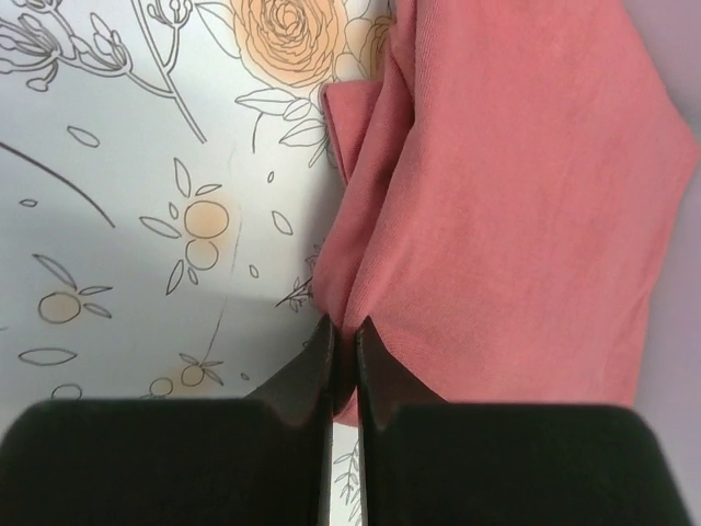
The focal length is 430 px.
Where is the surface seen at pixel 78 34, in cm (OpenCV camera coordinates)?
(-6.3, -5.4, 9.8)

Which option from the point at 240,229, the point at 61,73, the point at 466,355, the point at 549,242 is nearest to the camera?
the point at 61,73

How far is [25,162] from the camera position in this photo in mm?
96

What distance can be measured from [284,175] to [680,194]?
0.922 ft

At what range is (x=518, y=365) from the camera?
7.96 inches

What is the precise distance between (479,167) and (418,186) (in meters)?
0.043

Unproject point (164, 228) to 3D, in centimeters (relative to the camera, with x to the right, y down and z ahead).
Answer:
(-5.1, -1.1, 11.7)

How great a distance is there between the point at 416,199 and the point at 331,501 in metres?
0.124

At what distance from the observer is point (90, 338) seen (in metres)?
0.110

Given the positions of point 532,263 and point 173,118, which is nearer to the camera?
point 173,118

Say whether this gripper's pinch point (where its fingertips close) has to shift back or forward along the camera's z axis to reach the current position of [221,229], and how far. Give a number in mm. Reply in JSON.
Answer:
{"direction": "back", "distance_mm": 22}

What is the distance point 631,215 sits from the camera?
0.803 ft

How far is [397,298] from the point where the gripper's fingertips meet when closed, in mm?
20

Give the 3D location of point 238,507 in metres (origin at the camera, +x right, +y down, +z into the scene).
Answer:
(-0.009, 0.019, 0.034)

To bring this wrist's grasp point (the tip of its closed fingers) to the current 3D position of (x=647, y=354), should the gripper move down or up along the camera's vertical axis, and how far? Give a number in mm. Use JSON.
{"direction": "down", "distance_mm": 40}

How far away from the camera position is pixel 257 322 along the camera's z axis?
0.456 ft

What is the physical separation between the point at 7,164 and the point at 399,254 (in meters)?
0.104

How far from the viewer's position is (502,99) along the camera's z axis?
17.2cm

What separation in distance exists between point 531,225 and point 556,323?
58mm

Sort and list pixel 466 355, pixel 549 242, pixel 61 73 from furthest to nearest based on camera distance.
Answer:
1. pixel 549 242
2. pixel 466 355
3. pixel 61 73

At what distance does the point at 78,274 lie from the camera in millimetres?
106

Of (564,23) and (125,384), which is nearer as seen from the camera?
(125,384)

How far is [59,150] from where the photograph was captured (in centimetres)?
10.0

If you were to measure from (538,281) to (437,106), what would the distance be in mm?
103

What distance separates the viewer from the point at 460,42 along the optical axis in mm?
148

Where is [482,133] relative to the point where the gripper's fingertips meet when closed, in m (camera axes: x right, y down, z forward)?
(0.052, -0.071, 0.017)

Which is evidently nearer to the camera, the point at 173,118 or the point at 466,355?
the point at 173,118
